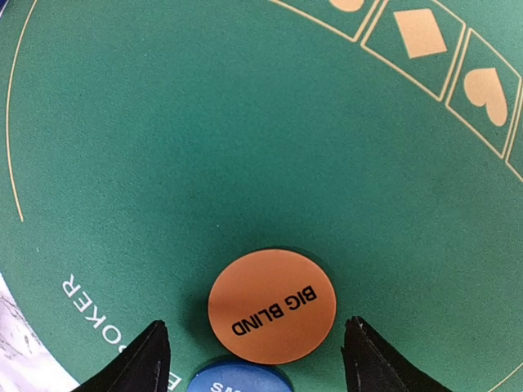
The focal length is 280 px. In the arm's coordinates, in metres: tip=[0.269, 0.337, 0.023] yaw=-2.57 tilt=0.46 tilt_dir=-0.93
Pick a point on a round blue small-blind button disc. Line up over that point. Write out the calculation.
Round blue small-blind button disc: pixel (225, 376)
Where the gripper would land: (258, 328)
Offset right in the image: about -0.013 m
Offset up in the image: about -0.025 m
Image right, in the arm's axes = (cos(yaw), sin(yaw)) = (cos(-2.57), sin(-2.57)) = (-0.841, -0.541)
Image up, in the arm's axes = (-sin(yaw), cos(yaw)) = (0.541, -0.841)
Move = offset right * image right + offset up * image up = -0.013 * (-0.841, -0.541) + (-0.025) * (0.541, -0.841) = (-0.003, 0.028) m
Goal = tip + move = (0.269, 0.337) + (-0.003, 0.028) = (0.266, 0.365) m
Distance to move = sqrt((-0.003)^2 + 0.028^2) = 0.028 m
Lined up before moving (within 0.02 m)? 0.028 >= 0.02, so no
